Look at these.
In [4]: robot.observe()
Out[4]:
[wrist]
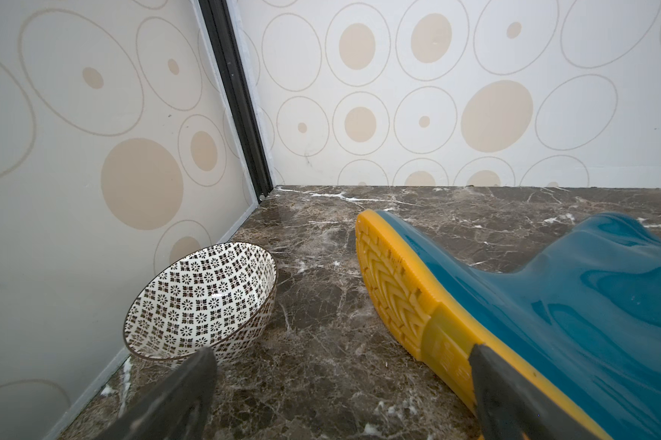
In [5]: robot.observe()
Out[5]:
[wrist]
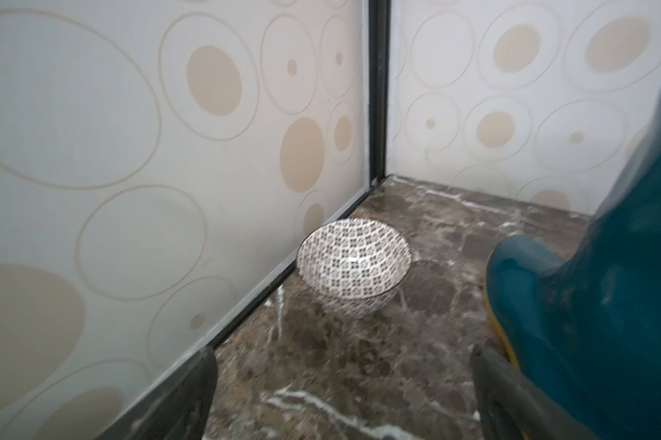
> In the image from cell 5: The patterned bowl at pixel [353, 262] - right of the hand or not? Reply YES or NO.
YES
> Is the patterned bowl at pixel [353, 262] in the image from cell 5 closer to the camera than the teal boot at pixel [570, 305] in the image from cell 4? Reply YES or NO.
NO
